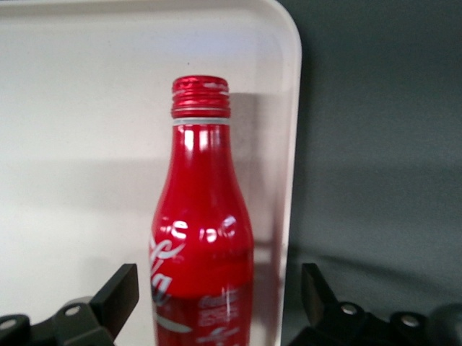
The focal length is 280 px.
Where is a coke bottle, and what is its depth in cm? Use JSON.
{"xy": [201, 246], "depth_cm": 12.5}
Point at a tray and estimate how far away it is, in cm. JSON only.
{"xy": [89, 68], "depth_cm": 17.6}
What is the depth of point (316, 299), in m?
0.11
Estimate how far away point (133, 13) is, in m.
0.17
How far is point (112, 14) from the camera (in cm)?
16.9
